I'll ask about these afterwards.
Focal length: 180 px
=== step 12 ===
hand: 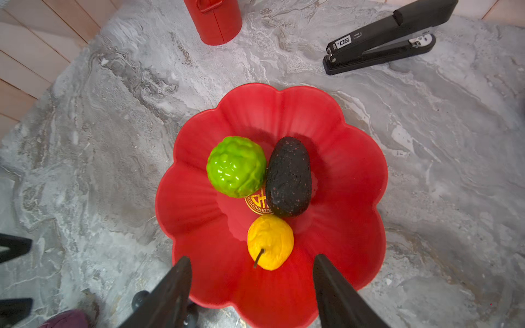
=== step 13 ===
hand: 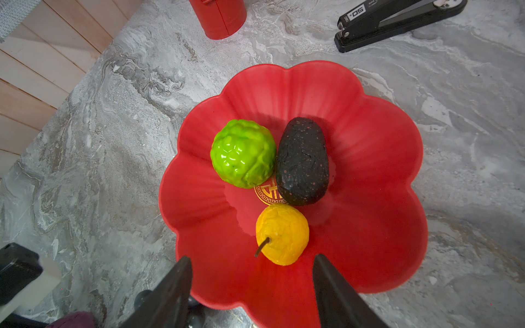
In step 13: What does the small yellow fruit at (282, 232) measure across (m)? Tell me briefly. 0.047 meters or so.
